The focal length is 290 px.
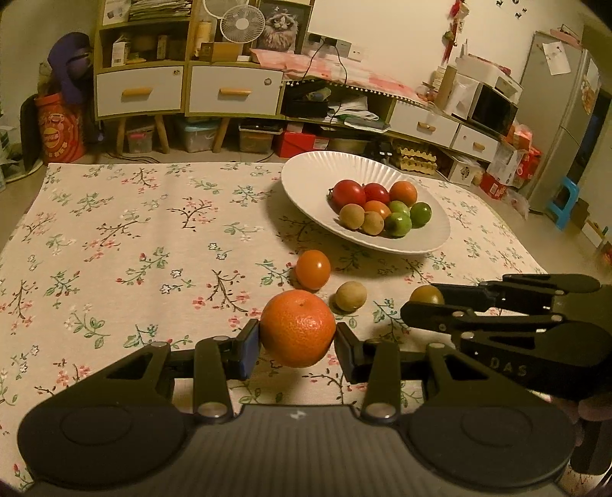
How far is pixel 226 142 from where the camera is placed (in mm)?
1167

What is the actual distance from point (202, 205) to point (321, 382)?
216 mm

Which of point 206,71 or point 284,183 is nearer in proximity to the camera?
point 284,183

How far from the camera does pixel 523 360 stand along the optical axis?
8.9 centimetres

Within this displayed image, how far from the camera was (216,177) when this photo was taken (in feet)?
1.117

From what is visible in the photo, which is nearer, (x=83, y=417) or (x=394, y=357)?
(x=83, y=417)

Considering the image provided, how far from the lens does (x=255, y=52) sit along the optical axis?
3.057 ft

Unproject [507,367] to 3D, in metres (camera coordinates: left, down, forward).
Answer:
(-0.094, 0.047, 0.095)

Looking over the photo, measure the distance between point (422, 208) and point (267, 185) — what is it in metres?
0.191

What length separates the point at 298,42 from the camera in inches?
41.24

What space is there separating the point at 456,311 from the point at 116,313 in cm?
23.4

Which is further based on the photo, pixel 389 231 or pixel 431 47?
pixel 431 47

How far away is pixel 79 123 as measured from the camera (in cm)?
85.2

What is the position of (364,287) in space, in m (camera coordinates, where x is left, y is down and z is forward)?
(-0.056, 0.022, 0.235)

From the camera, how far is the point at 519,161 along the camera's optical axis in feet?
4.563

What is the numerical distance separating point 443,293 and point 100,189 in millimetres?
380

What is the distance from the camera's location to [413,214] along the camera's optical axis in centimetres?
31.2

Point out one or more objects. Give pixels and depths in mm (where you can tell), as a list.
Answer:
- floral tablecloth [134,230]: 246 mm
- tan round fruit [351,296]: 224 mm
- red tin drum [57,129]
- small orange tomato [313,268]: 234 mm
- white fluted plate [306,169]: 341 mm
- large orange mandarin [298,327]: 131 mm
